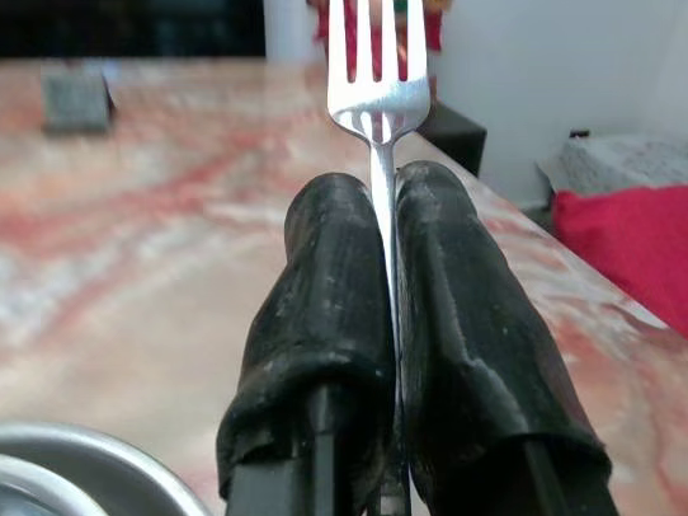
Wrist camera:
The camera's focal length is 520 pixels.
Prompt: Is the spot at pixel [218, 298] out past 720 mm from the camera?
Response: no

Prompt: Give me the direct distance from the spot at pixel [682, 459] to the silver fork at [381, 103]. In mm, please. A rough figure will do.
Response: 230 mm

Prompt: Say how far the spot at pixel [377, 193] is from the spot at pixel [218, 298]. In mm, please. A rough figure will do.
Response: 224 mm

